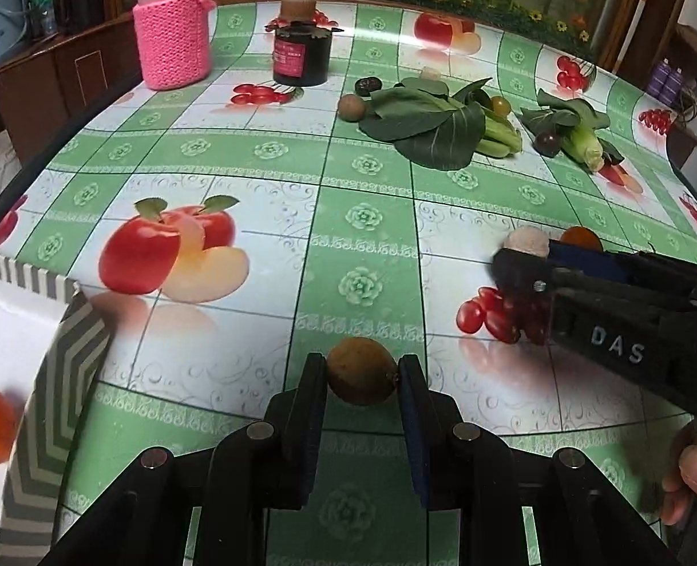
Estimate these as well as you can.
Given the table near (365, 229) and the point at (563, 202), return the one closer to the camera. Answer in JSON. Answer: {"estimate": "table near (365, 229)"}
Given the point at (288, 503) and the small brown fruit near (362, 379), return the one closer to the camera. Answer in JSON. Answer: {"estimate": "point at (288, 503)"}
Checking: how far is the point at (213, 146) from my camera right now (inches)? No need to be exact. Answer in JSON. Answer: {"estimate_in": 9}
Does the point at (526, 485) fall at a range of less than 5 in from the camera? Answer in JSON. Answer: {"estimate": true}
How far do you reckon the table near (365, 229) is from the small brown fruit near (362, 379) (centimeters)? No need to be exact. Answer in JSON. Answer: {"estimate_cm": 10}
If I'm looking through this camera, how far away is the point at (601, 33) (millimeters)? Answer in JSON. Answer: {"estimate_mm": 814}
